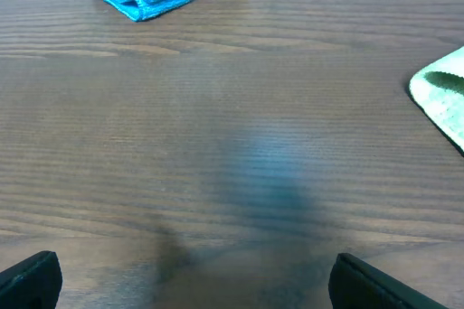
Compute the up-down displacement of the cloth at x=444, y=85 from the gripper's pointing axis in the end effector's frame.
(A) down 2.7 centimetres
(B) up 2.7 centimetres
B
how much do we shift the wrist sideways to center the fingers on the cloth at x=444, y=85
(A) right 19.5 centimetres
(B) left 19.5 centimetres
A
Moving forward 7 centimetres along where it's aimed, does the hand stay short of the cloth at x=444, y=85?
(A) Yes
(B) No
A
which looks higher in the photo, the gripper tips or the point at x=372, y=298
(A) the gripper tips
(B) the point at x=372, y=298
A
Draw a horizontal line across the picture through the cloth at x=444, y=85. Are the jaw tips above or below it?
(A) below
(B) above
A
